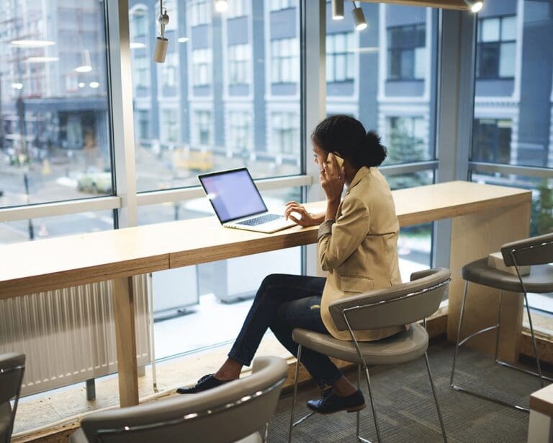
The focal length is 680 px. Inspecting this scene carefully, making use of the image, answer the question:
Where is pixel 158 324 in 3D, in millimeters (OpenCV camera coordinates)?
(-660, 572, 3805)

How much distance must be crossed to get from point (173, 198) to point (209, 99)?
632mm

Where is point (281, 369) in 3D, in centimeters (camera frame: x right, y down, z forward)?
(1, 35, 162)

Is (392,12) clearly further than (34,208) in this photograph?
Yes

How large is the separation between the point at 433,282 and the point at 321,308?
1.51 feet

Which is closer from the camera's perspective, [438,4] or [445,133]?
[438,4]

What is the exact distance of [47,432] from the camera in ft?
9.16

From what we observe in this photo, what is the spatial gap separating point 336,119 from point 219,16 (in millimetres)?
1499

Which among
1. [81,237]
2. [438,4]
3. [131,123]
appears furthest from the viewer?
[438,4]

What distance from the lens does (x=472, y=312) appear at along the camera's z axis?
13.3 feet

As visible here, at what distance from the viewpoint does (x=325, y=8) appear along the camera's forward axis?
3867 mm

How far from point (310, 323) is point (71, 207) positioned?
4.54ft

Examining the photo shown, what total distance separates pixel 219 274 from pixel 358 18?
163cm

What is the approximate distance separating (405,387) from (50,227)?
1.95 m

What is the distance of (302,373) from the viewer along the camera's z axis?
352cm

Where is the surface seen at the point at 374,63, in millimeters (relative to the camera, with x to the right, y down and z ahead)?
(651, -1048, 4527)

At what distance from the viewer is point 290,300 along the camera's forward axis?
282 centimetres

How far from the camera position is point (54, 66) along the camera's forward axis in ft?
10.6

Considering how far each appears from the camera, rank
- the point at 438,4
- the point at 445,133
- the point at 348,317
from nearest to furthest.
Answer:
the point at 348,317 → the point at 438,4 → the point at 445,133

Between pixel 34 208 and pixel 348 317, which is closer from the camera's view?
pixel 348 317

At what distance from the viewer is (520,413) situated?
3230 millimetres

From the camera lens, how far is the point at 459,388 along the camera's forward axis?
349cm

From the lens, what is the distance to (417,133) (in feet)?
15.8
